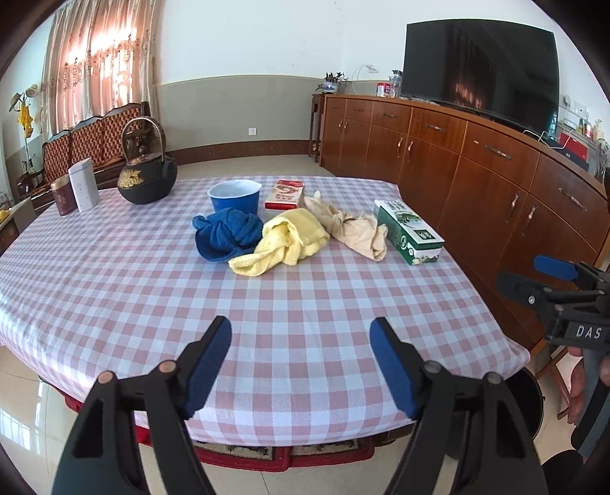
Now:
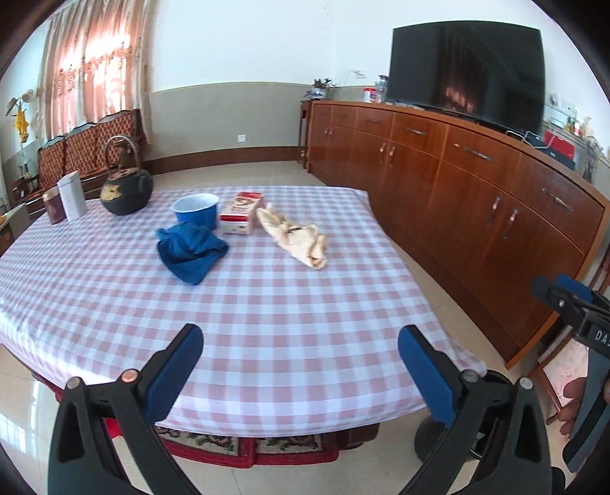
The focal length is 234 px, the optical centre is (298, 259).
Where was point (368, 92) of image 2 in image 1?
[382, 87]
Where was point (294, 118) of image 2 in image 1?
[305, 112]
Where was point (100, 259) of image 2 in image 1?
[122, 251]
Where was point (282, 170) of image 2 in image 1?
[293, 164]
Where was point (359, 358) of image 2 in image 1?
[435, 350]
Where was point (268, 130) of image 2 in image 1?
[279, 123]
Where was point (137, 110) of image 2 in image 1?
[146, 103]
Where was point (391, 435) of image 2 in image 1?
hidden
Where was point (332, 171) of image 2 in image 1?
[346, 166]
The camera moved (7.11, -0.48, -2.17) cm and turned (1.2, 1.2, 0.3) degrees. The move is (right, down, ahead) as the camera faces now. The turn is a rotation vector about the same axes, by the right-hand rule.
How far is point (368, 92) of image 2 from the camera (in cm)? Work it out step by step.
Match in image 1: (382, 87)
Lens distortion: too large to triangulate
Depth by eye: about 151.2 cm
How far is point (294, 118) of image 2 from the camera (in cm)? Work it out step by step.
Match in image 1: (305, 112)
Lens distortion: too large to triangulate
Depth by eye: about 236.5 cm
